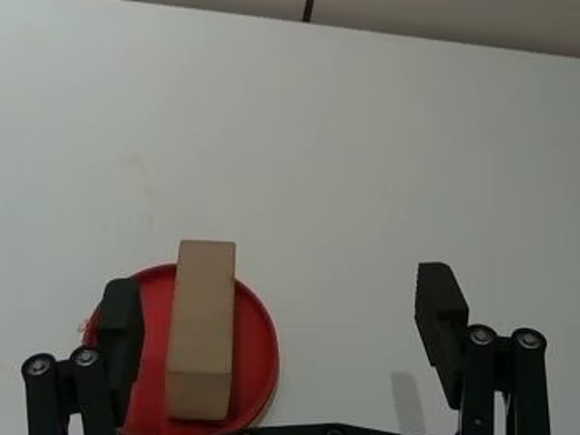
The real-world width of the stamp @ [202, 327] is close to 0.019 meters.
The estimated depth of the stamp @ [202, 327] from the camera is 0.195 meters.
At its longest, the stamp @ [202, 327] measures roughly 0.054 meters.
